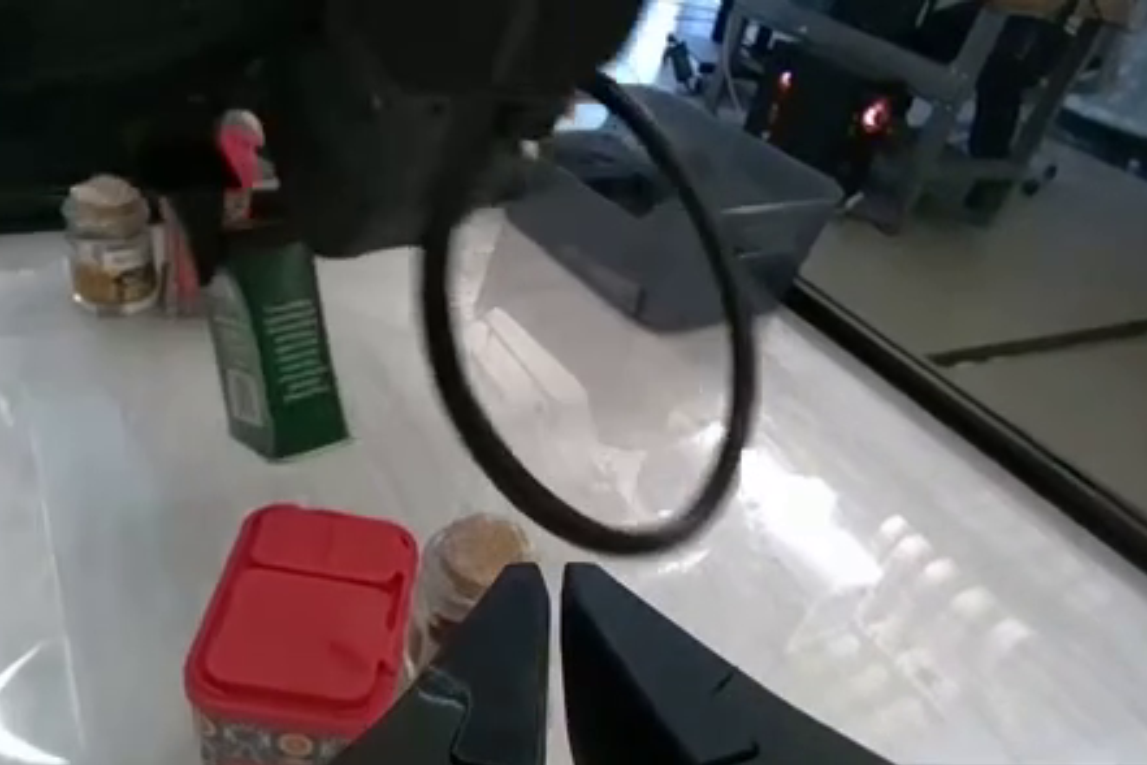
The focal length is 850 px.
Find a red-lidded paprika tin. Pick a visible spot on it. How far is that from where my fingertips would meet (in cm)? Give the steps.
Where the fingertips would meet: at (574, 611), depth ≈ 10.9 cm
Red-lidded paprika tin: at (297, 649), depth ≈ 20.0 cm
Forward = object depth − fingertip depth = 20.0 − 10.9 = 9.1 cm
Right of the fingertips ≈ -5.6 cm
Down from the fingertips ≈ 2.5 cm
Total distance = √(forward² + right² + down²) = √(9.1² + (-5.6)² + 2.5²) = 11.0 cm
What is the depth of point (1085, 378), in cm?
259.6
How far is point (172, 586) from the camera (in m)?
0.311
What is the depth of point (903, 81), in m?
3.054
